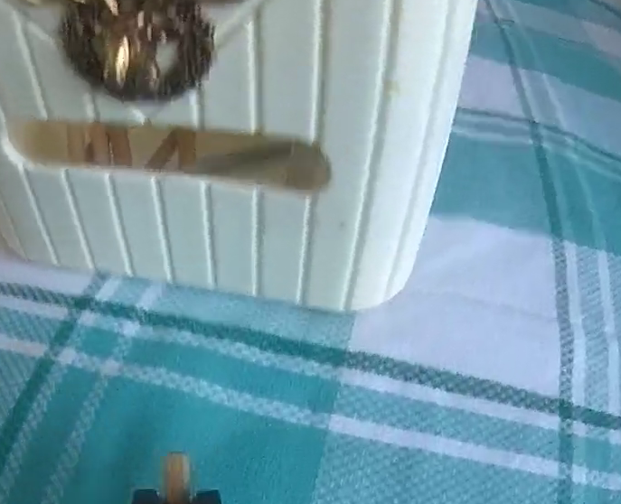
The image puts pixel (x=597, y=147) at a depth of 28.6 cm.
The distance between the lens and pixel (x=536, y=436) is 16.2 cm.
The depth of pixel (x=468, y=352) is 18.1 cm.
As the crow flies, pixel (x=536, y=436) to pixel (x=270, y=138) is 12.1 cm.
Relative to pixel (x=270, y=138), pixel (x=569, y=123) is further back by 15.9 cm.
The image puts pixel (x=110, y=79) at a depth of 12.9 cm.
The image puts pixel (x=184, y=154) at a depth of 14.9 cm.
